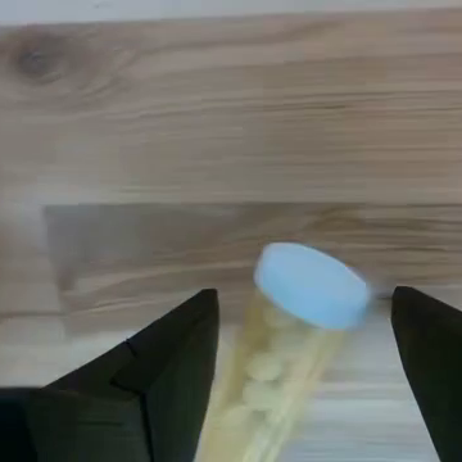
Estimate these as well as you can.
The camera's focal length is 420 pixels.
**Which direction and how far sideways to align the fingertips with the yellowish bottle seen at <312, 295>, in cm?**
right by 0.2 centimetres

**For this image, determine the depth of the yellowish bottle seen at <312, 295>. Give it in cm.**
11.0 centimetres

